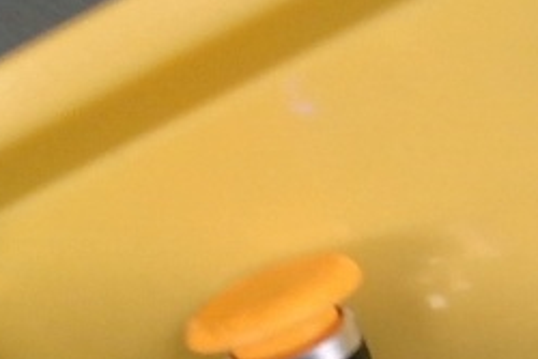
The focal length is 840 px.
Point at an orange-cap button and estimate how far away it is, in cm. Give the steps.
Position in the image: (276, 312)
Endpoints: (201, 351), (361, 272)
Size in pixels = sqrt((361 - 201)^2 + (351 - 272)^2) = 178 px
Physical size: about 3.6 cm
Depth = focal length * physical size / size in pixels = 840 * 3.6 / 178 = 17.0 cm
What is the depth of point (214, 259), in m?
0.19
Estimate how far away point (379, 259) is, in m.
0.19
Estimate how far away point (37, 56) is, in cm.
16.1
